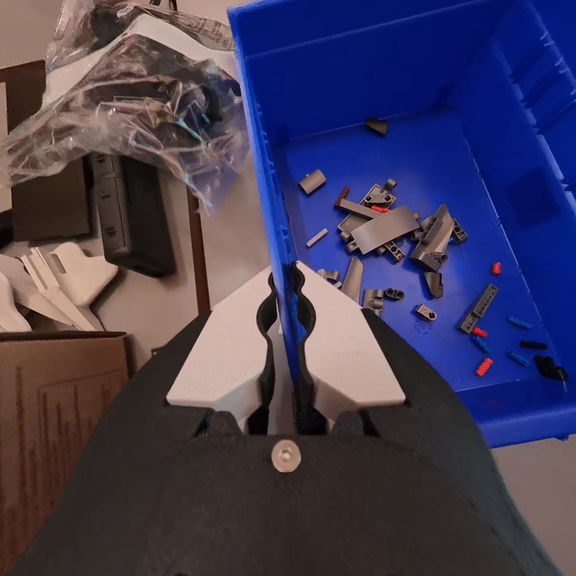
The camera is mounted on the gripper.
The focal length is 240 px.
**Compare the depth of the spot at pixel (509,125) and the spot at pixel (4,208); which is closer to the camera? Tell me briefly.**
Closer: the spot at pixel (509,125)

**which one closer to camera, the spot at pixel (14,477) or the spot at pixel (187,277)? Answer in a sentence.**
The spot at pixel (14,477) is closest.

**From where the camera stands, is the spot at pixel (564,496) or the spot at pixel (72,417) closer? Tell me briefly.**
Closer: the spot at pixel (72,417)

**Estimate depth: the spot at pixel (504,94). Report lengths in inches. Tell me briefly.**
Around 7.5 inches.

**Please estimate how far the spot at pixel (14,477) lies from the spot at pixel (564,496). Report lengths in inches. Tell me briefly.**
About 13.4 inches.

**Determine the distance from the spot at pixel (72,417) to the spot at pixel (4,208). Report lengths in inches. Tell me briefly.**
Approximately 9.9 inches.

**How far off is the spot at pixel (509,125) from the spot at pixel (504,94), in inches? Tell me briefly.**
1.0 inches

